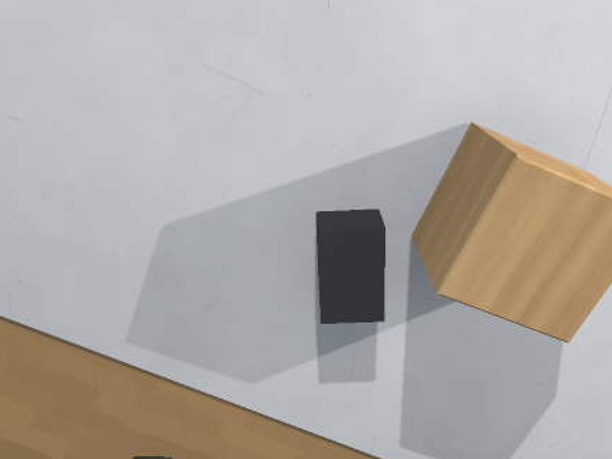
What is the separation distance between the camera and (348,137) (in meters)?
0.24

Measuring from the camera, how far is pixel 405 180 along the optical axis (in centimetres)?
25.1

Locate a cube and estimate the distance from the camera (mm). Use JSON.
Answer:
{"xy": [526, 234], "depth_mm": 197}

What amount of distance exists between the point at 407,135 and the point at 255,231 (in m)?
0.08

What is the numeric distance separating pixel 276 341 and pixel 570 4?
0.20 m

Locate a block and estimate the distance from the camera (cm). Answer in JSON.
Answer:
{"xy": [351, 265], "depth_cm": 24.1}

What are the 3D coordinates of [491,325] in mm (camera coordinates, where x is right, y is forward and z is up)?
(97, 281, -50)

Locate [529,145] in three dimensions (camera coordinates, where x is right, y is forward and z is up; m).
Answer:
(0.100, 0.245, 0.038)

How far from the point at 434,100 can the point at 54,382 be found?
25.0cm

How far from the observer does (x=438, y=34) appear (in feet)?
0.75

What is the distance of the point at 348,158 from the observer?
9.75 inches

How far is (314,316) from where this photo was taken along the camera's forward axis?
0.916 feet

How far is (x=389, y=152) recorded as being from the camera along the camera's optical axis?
0.25 m

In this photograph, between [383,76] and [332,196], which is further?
[332,196]

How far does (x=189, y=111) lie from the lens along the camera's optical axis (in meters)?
0.24

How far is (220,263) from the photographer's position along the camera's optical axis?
268 millimetres

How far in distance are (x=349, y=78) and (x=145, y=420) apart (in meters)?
0.22

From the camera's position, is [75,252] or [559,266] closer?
[559,266]
